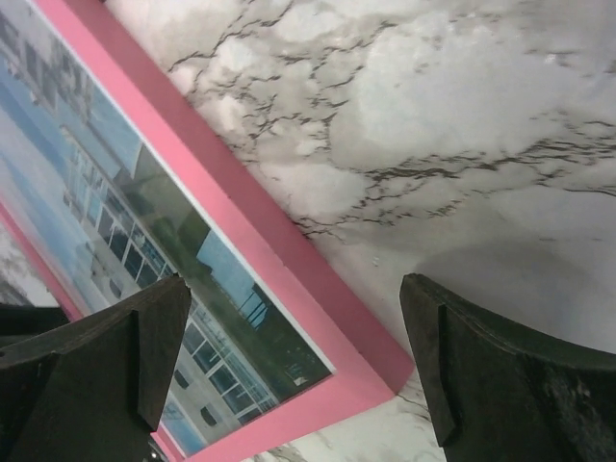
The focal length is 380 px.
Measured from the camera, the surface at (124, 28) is 199mm away.
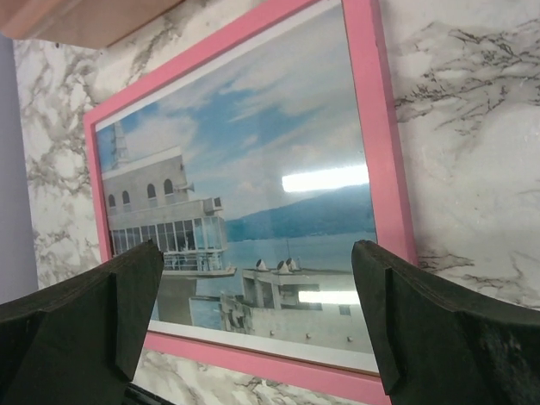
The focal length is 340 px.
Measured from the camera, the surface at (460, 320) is 67mm away.
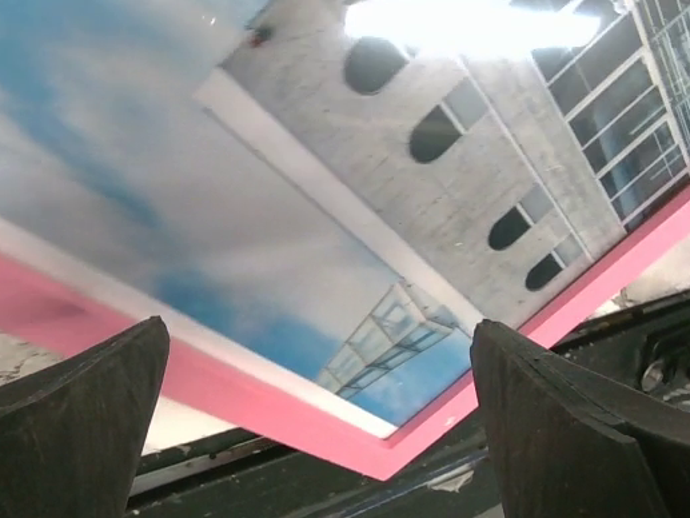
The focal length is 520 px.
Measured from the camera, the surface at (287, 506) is 279mm away.
